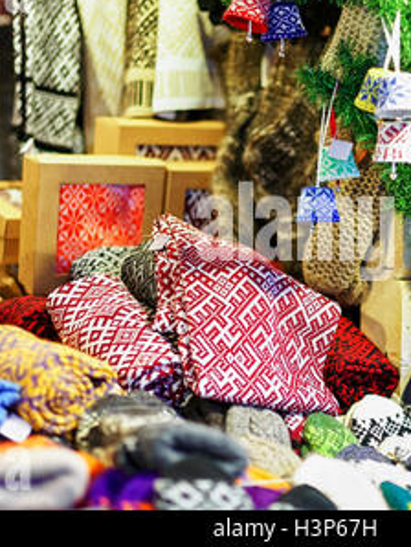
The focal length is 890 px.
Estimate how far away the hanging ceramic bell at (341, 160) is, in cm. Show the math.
Endpoints: (317, 171), (360, 171)
Physical size ≈ 9.2 cm
Apparent size = 360 - 317 = 43 px
Distance from the camera = focal length * physical size / apparent size = 890 * 9.2 / 43 = 190.4 cm
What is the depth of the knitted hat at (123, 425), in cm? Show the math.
Endpoints: (78, 448), (157, 397)
Physical size ≈ 14.0 cm
Apparent size = sqrt((157 - 78)^2 + (448 - 397)^2) = 94 px
Distance from the camera = focal length * physical size / apparent size = 890 * 14.0 / 94 = 132.6 cm
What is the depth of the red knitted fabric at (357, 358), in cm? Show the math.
Endpoints: (344, 316), (344, 412)
Physical size ≈ 21.0 cm
Apparent size = 412 - 316 = 96 px
Distance from the camera = focal length * physical size / apparent size = 890 * 21.0 / 96 = 194.7 cm
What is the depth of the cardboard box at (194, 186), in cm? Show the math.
Endpoints: (184, 161), (184, 219)
Physical size ≈ 15.9 cm
Apparent size = 219 - 161 = 58 px
Distance from the camera = focal length * physical size / apparent size = 890 * 15.9 / 58 = 244.0 cm
